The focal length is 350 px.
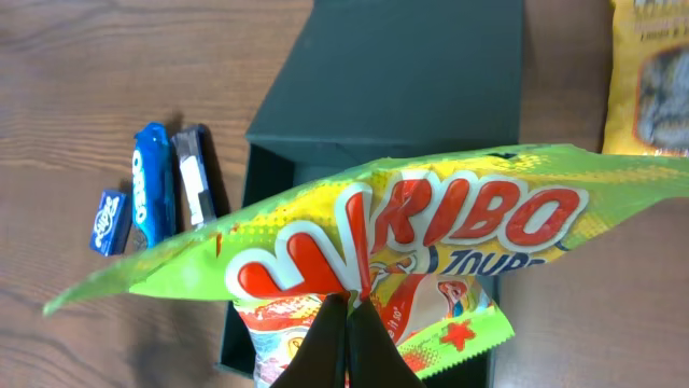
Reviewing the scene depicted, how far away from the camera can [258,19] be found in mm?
399

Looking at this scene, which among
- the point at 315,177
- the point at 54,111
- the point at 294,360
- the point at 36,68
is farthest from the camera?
the point at 36,68

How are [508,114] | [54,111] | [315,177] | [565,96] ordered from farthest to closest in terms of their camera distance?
1. [54,111]
2. [315,177]
3. [565,96]
4. [508,114]

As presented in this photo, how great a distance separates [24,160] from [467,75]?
25.75 inches

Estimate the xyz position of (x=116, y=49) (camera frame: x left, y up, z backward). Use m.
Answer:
(0.318, 0.203, -0.489)

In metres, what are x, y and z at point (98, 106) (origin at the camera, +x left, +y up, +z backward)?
(0.342, 0.121, -0.488)

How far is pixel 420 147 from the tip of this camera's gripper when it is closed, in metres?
0.161

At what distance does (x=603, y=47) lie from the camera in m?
0.268

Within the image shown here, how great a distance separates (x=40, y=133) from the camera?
53.2 cm

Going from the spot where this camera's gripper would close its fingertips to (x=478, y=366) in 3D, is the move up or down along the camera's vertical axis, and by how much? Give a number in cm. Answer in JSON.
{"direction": "down", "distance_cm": 9.9}

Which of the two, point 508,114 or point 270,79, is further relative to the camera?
point 270,79

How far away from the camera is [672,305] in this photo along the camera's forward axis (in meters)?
0.235

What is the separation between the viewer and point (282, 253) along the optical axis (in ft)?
0.315

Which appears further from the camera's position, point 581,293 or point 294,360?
point 581,293

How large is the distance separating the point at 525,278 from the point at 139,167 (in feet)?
1.300

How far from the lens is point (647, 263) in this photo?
0.795ft

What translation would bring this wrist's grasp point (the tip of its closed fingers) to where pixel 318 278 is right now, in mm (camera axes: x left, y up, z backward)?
(6, 11, -3)

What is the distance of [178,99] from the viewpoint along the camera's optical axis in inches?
16.96

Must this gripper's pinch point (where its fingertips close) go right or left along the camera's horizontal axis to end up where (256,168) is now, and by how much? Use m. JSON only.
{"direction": "left", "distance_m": 0.070}

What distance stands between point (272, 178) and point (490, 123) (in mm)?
184

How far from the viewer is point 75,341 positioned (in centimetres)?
44.8

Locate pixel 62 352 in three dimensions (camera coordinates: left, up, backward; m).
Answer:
(0.365, -0.211, -0.454)

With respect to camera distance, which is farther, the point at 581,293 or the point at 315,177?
the point at 315,177

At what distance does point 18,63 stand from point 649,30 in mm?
837

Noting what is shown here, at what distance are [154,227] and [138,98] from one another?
0.644 feet

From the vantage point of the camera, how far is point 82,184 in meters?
0.480

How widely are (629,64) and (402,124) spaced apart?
0.167m
